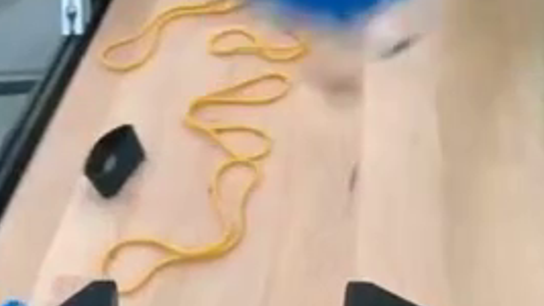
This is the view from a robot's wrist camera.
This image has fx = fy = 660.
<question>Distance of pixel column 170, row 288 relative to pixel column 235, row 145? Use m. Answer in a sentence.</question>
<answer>The distance separating pixel column 235, row 145 and pixel column 170, row 288 is roughly 0.119 m.</answer>
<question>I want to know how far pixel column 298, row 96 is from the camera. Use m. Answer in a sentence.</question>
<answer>The distance from the camera to pixel column 298, row 96 is 0.480 m.</answer>
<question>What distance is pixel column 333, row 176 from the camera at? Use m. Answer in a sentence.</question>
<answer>Pixel column 333, row 176 sits 0.419 m from the camera.</answer>
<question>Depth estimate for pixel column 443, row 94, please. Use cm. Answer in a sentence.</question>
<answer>In this image, the depth of pixel column 443, row 94 is roughly 46.0 cm.</answer>
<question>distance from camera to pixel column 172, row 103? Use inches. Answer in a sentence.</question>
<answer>The camera sees pixel column 172, row 103 at a depth of 19.5 in.</answer>
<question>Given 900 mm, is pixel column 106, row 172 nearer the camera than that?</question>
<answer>Yes</answer>
